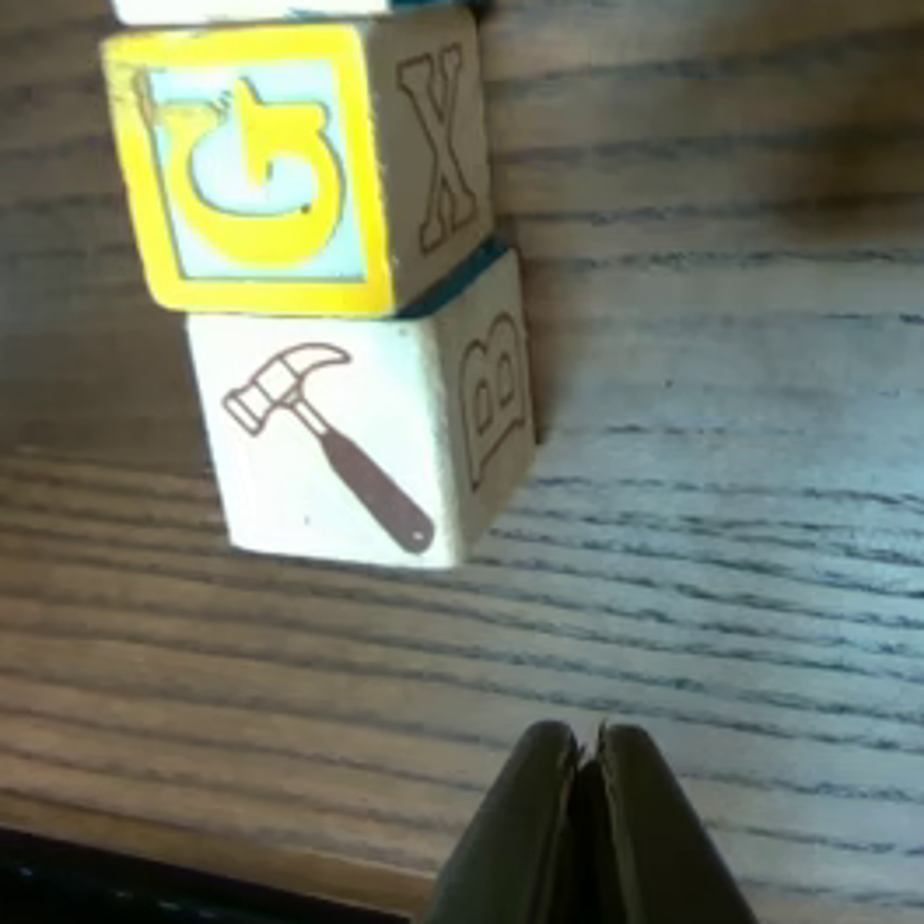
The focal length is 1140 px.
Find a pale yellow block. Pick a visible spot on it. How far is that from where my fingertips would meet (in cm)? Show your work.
Where the fingertips would meet: at (579, 786), depth ≈ 9.5 cm
Pale yellow block: at (299, 127), depth ≈ 11.2 cm
Forward = object depth - fingertip depth = 11.2 - 9.5 = 1.7 cm
Right of the fingertips ≈ -2.8 cm
Down from the fingertips ≈ -5.9 cm
Total distance = √(forward² + right² + down²) = √(1.7² + (-2.8)² + (-5.9)²) = 6.7 cm
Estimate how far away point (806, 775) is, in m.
0.163
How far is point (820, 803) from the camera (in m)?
0.164
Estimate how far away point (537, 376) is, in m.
0.150
